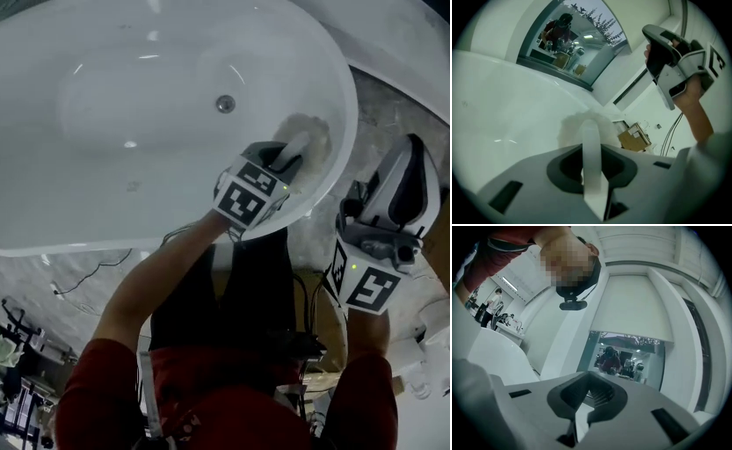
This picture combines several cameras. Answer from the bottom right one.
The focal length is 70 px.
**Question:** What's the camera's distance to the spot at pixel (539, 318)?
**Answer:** About 49.4 in

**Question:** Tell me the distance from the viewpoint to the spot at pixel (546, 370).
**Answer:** About 17.1 in

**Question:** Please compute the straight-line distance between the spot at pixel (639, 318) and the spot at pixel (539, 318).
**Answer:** About 70.9 in

